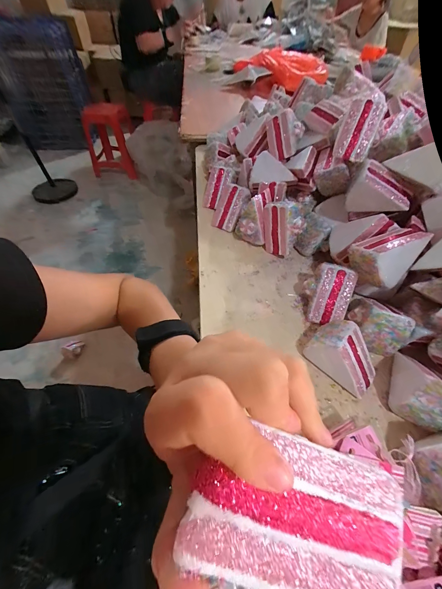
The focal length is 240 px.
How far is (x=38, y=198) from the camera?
76.36 inches

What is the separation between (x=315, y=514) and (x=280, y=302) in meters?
0.31

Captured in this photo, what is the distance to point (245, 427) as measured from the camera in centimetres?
7.7

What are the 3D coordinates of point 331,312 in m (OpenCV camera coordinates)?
(0.162, 0.027, 0.349)

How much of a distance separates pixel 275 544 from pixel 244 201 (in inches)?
18.23

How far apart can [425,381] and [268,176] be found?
0.38 meters

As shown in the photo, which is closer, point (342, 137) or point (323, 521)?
point (323, 521)

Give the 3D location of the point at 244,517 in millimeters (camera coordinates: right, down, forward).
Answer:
(8, 76, 81)

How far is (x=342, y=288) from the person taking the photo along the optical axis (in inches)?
13.48

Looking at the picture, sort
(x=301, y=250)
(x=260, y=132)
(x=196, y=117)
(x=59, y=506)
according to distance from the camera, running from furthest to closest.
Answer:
1. (x=196, y=117)
2. (x=260, y=132)
3. (x=301, y=250)
4. (x=59, y=506)

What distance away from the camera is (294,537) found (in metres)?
0.08

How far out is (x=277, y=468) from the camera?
82 millimetres

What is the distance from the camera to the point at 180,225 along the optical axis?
5.708 feet

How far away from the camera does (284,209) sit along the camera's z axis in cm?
38.2

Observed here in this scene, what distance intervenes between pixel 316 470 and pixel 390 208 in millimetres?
401

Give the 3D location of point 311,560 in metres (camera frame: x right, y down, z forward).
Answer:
(0.031, 0.092, 0.082)

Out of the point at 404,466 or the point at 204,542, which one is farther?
the point at 404,466

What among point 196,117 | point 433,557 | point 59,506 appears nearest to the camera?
point 433,557

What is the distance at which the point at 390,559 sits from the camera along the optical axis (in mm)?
89

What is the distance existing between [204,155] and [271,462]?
0.73 meters

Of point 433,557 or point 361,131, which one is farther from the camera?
point 361,131

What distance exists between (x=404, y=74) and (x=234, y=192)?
0.44 m

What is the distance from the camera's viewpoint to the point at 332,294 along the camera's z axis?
1.134ft
